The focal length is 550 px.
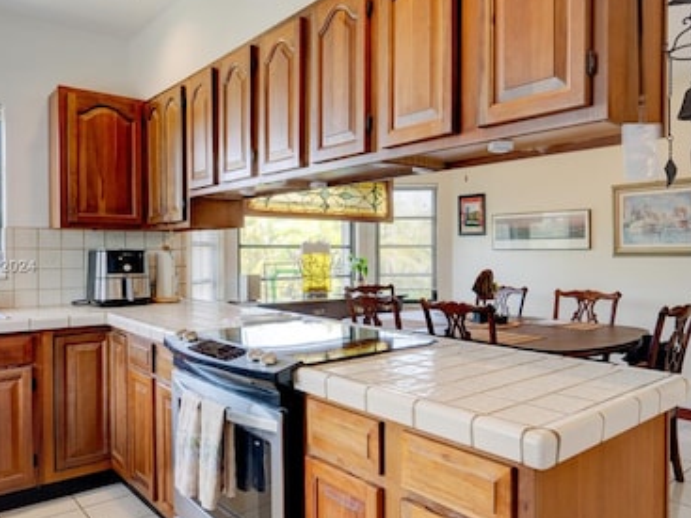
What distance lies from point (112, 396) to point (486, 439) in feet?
8.04

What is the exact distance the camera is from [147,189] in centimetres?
356

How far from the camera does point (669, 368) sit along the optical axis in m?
2.76

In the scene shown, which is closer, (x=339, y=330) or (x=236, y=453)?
(x=236, y=453)

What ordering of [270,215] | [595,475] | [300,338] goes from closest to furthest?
[595,475], [300,338], [270,215]

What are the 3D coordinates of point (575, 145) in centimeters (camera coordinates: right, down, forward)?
(75, -36, 171)

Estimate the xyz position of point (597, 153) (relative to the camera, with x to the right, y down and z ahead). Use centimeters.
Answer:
(217, -90, 449)

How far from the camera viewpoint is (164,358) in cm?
239

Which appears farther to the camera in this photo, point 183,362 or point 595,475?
point 183,362

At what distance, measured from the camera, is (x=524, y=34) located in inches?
56.7

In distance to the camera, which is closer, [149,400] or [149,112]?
[149,400]

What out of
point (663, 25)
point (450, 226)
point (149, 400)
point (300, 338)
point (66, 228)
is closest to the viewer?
point (663, 25)

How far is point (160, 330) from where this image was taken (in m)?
2.38

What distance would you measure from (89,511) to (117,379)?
63cm

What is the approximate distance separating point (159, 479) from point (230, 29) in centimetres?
215

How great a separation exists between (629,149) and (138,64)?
3.33 metres

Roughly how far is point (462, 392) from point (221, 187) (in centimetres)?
198

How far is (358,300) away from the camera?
10.7 ft

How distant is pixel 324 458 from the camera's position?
1478 millimetres

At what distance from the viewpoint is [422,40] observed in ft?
5.75

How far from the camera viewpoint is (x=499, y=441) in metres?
1.00

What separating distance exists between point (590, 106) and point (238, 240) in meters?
3.27

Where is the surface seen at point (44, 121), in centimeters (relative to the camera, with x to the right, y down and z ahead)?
(-183, -85, 358)
